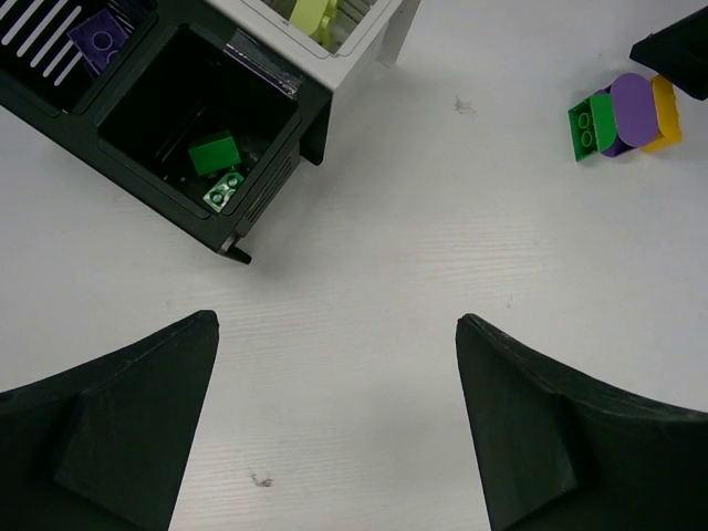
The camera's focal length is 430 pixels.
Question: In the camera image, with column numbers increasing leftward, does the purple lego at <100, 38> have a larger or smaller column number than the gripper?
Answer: larger

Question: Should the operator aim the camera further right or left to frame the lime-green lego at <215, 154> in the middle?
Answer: left

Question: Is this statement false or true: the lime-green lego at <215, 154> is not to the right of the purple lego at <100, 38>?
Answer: false

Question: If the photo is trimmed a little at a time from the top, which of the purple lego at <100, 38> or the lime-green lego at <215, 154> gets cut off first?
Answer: the purple lego

